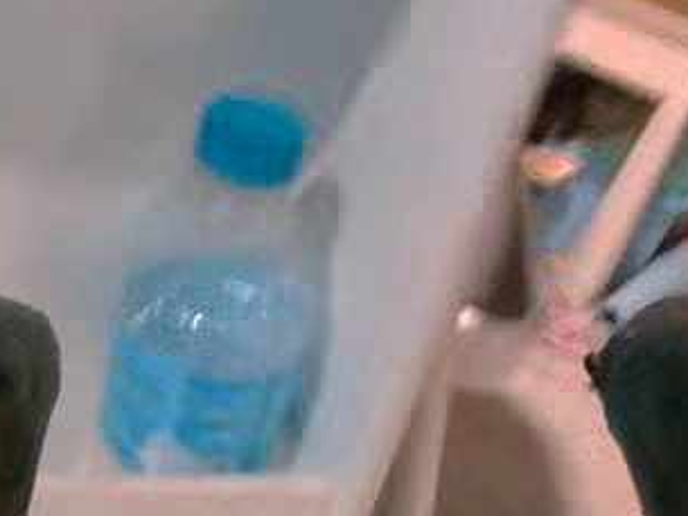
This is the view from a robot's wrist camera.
Comparing the spot at pixel <686, 424> and the spot at pixel <386, 239>, the smaller distance from the camera belongs to the spot at pixel <686, 424>.
Seen from the camera, the spot at pixel <483, 30> lies at a depth of 8.3 inches.
The real-world distance between the bottle at pixel <215, 321> and the spot at pixel <395, 217> is approximately 2.1 inches.
